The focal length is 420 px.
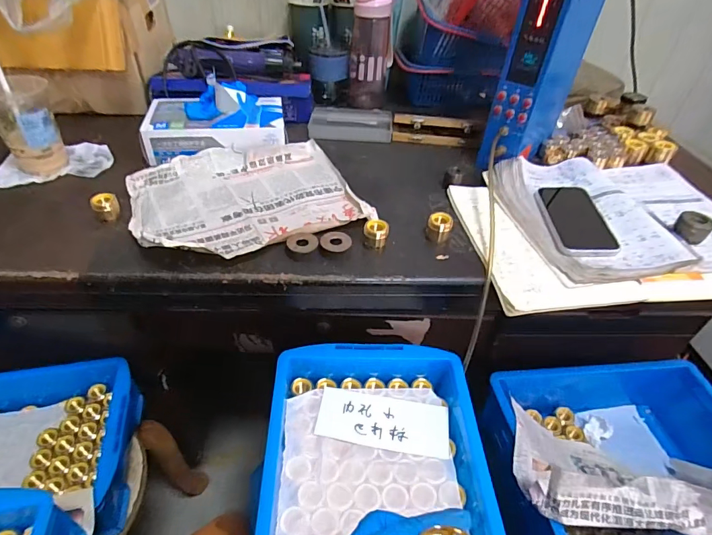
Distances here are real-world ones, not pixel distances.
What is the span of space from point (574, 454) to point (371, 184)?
0.518 meters

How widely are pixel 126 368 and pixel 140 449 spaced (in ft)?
0.462

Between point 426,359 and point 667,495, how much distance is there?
0.302 metres

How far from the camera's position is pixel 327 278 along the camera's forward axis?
513 mm

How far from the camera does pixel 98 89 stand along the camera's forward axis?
792mm

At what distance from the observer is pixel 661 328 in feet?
2.286

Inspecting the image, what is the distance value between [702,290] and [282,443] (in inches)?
21.08

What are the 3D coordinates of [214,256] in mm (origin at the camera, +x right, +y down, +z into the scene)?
(-175, -12, 514)

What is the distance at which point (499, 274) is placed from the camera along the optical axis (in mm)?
524

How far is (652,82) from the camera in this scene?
3.319 ft

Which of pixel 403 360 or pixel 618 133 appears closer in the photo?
pixel 403 360

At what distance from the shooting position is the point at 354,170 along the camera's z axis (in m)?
0.684

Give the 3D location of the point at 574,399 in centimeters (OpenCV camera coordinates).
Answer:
(37.7, 22.9, 72.4)

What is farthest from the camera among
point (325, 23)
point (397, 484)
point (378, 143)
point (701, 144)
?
point (701, 144)

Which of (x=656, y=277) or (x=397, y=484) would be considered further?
(x=656, y=277)

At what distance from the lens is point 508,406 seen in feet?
1.995

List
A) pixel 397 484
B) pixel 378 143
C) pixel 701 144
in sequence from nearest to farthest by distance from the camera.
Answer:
pixel 397 484 < pixel 378 143 < pixel 701 144

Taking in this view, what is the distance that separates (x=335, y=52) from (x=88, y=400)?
0.765 m

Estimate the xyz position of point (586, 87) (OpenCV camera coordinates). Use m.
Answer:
(0.495, -0.385, 0.939)

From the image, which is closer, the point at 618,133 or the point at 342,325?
the point at 342,325

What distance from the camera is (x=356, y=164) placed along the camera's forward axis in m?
0.700

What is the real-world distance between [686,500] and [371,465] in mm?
356

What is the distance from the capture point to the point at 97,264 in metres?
0.492
